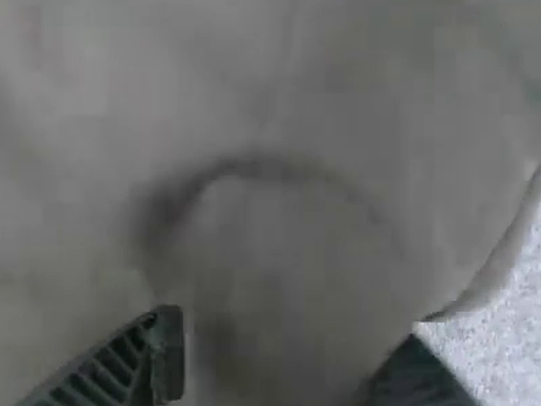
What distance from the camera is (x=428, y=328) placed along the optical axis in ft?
0.941

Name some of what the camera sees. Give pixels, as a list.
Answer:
- folded dark shirt [230, 101]

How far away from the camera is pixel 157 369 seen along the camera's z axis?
117 mm

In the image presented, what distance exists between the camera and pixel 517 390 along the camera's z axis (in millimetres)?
303

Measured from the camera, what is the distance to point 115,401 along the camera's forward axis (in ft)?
0.325

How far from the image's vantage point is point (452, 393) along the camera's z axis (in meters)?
0.102

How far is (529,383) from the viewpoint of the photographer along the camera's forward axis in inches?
12.00

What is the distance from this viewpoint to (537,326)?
30.3 cm
